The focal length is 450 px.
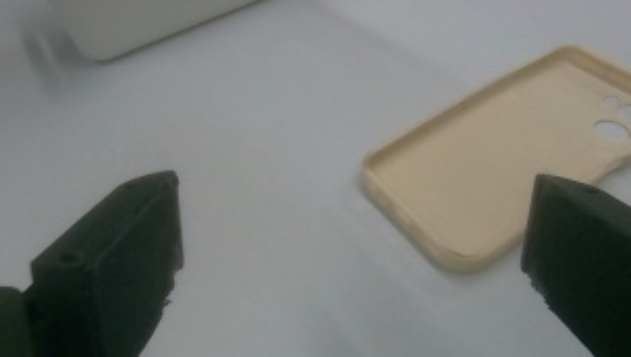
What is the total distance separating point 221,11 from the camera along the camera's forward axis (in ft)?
1.164

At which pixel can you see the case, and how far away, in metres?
(513, 152), 0.238 metres

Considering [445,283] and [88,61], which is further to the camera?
[88,61]

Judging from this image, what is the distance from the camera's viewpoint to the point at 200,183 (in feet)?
0.813

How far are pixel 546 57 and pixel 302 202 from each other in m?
0.178

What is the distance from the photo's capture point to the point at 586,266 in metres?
0.082

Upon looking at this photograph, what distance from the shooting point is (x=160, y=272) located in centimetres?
8.7

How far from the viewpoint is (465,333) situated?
0.595 feet

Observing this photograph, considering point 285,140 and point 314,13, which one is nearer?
point 285,140

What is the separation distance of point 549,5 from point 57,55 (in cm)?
37.6

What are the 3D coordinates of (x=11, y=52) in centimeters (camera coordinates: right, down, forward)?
(-24.7, -10.2, 35.8)

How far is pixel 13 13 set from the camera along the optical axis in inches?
15.83

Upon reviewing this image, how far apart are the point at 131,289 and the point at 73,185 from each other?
212mm

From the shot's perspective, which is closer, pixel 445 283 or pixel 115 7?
pixel 445 283

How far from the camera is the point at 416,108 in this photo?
269 mm

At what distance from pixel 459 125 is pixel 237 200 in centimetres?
13.0

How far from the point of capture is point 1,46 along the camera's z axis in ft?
1.201

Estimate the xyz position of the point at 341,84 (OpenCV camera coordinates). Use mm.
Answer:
(17, -61, 291)
